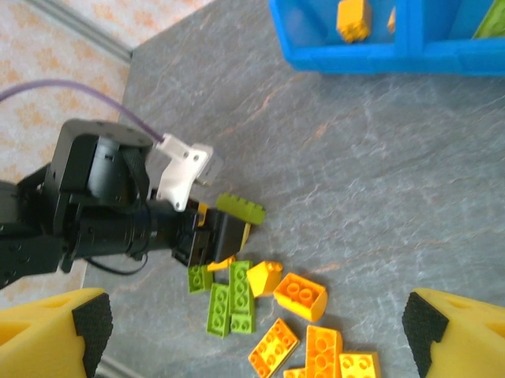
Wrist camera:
If the picture were flipped upside down, would the green lego near [248, 212] be above the green brick near [218, 320]?
no
With y measured upward from the image's bottom edge, which of the green brick near [218, 320] or the green lego near [248, 212] comes first when sorting by y descending?
the green lego
